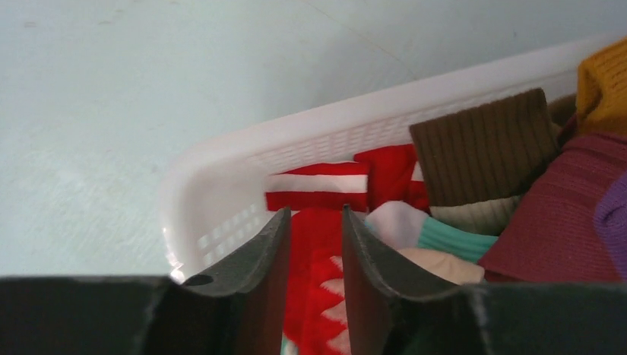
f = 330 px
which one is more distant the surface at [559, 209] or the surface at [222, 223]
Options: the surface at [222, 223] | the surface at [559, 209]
the surface at [222, 223]
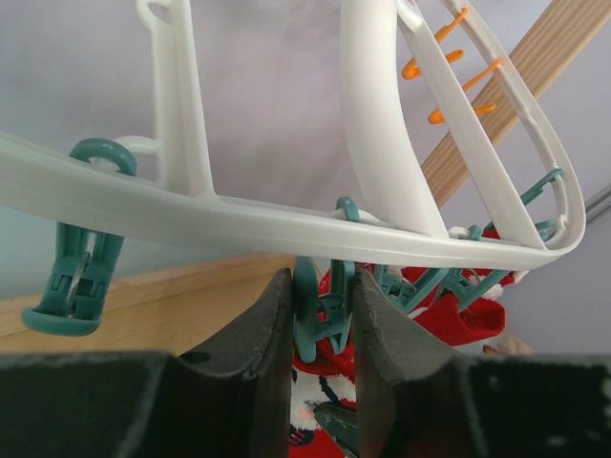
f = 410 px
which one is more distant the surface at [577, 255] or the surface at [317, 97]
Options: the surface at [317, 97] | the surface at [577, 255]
the surface at [577, 255]
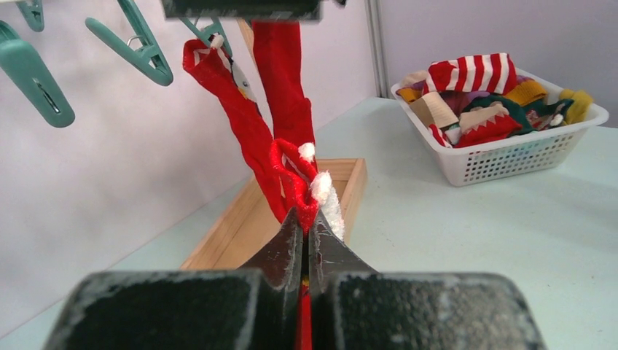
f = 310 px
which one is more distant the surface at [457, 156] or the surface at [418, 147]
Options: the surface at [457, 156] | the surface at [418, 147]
the surface at [418, 147]
